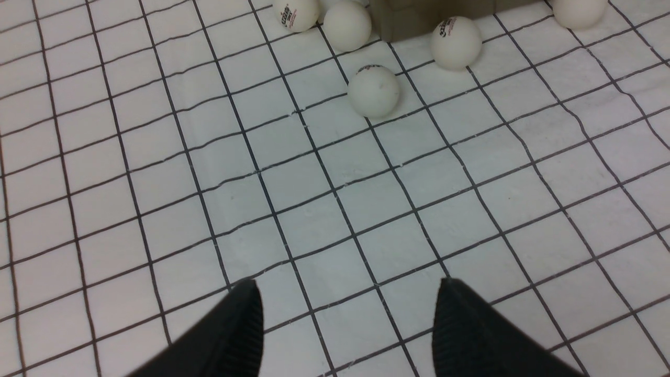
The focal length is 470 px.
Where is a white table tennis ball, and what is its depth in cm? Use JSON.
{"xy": [457, 34], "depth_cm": 36.4}
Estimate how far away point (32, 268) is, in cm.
34.6
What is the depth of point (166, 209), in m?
0.359
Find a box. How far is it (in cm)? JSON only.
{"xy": [405, 19], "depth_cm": 37.4}
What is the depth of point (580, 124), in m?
0.365
